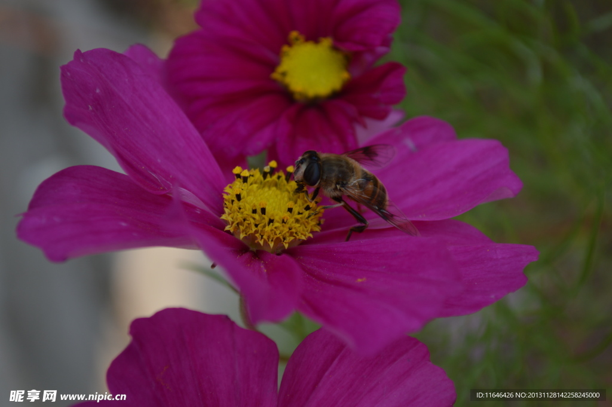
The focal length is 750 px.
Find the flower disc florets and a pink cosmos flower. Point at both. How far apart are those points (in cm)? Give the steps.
Flower disc florets: pixel (269, 210), depth ≈ 10.4 cm
Pink cosmos flower: pixel (303, 271), depth ≈ 9.7 cm
Gap in the image plane ≈ 0.9 cm
Depth gap = 10.4 - 9.7 = 0.7 cm
Total distance = sqrt(gap in the image plane^2 + depth gap^2) = sqrt(0.9^2 + 0.7^2) = 1.1 cm
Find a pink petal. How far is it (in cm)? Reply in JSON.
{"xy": [96, 215], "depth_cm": 8.6}
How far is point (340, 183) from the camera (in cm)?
10.9
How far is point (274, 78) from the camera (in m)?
0.120
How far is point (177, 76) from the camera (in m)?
0.112
